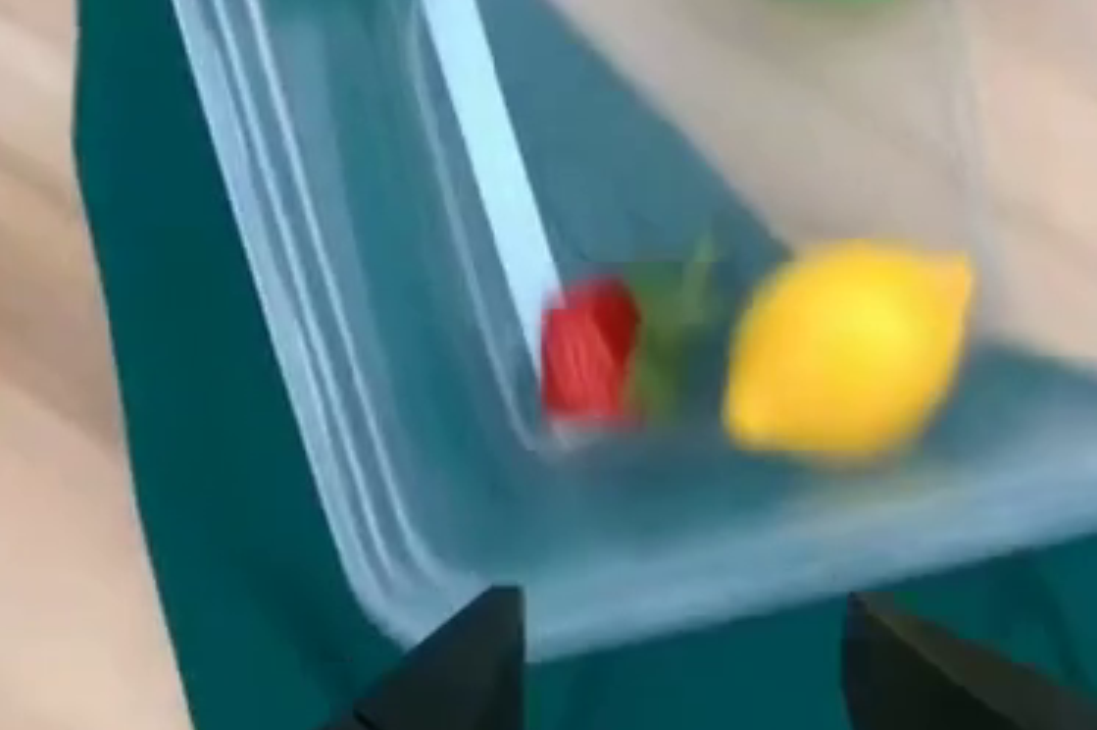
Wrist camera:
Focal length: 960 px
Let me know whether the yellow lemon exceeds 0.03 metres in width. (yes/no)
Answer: yes
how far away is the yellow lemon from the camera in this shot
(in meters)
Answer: 0.185
